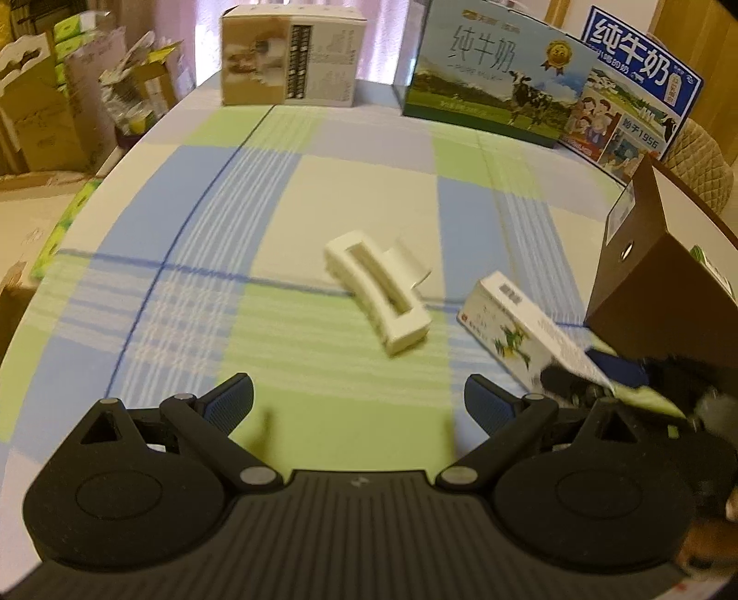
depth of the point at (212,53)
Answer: 107.1 cm
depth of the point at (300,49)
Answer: 34.6 cm
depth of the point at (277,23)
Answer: 31.1 cm
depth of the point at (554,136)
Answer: 45.9 cm
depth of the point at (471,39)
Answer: 33.8 cm
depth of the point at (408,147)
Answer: 38.3 cm
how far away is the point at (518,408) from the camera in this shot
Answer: 9.6 cm
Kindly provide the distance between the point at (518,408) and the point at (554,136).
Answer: 54.0 cm
